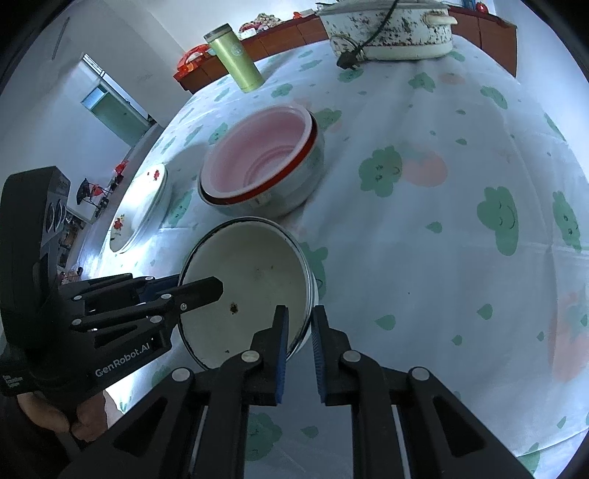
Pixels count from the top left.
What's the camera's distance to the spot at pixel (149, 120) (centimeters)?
Approximately 443.4 centimeters.

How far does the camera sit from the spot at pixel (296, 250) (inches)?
Approximately 5.3 inches.

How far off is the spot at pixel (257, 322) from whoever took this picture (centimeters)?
Approximately 16.3 centimeters.

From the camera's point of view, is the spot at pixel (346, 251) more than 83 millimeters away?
Yes.

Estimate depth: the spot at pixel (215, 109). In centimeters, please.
Approximately 45.6 centimeters.

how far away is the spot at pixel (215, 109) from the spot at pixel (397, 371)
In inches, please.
Approximately 24.0 inches.

